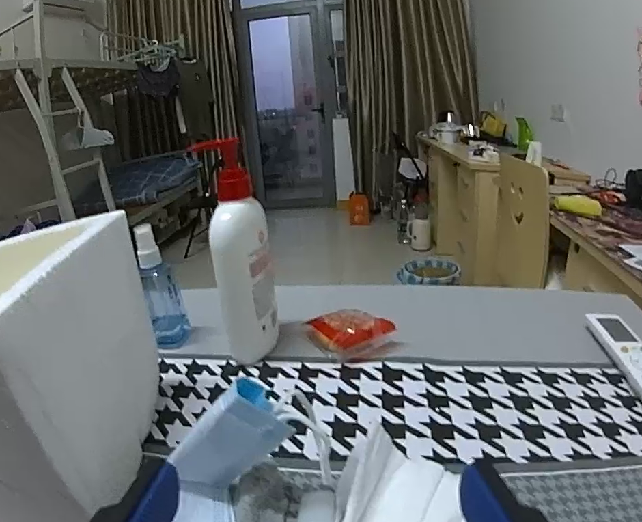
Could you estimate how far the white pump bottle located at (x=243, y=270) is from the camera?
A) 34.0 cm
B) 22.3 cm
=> A
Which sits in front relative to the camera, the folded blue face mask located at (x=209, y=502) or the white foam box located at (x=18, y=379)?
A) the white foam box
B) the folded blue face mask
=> A
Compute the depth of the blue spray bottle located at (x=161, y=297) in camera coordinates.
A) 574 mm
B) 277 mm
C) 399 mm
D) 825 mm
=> C
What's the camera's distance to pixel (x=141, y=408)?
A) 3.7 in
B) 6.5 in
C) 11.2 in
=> C
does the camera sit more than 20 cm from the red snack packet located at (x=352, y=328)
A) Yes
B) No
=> A
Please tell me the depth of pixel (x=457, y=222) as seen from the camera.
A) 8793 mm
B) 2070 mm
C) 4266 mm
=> B
